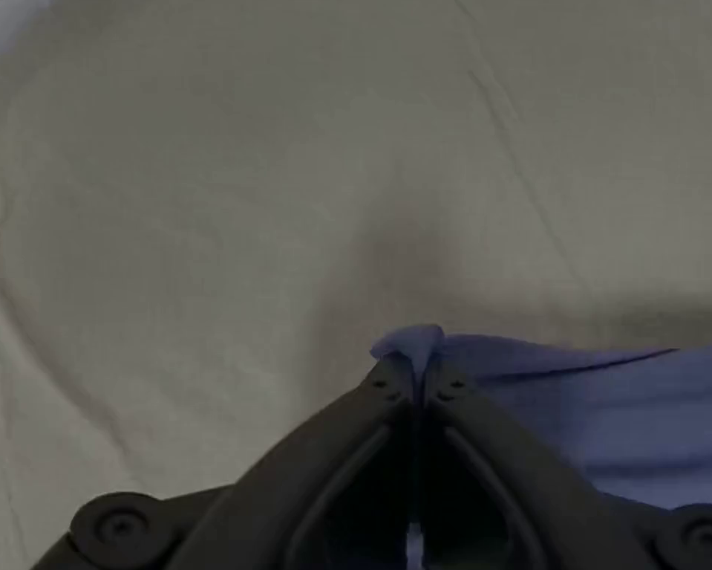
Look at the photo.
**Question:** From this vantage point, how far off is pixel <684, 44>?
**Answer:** 31.3cm

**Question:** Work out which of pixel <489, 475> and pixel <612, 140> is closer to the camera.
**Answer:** Pixel <489, 475>

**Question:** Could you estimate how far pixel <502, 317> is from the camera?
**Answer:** 21.7cm

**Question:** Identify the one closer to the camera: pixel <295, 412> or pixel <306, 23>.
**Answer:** Pixel <295, 412>

